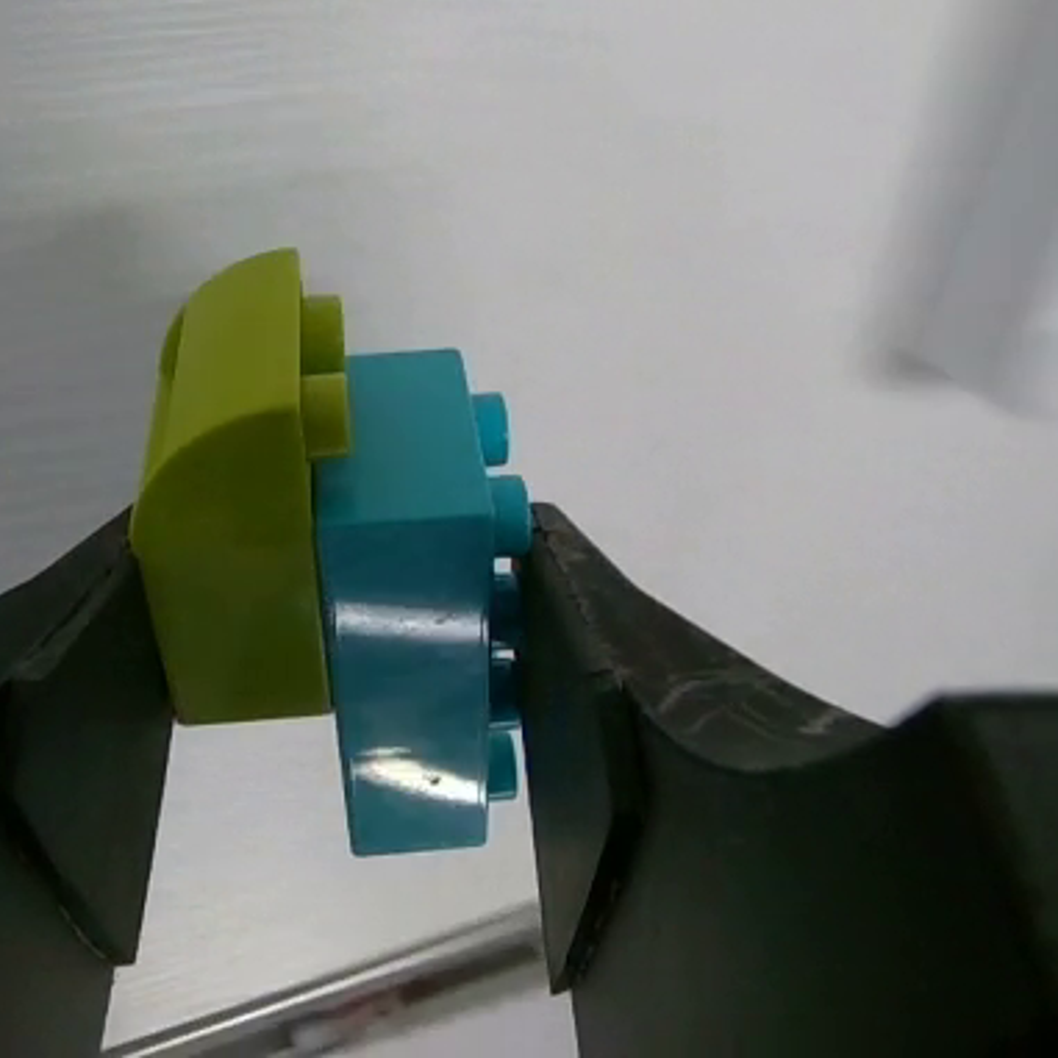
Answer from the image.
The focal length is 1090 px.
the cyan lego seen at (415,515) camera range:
0.12 m
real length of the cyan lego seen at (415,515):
0.07 m
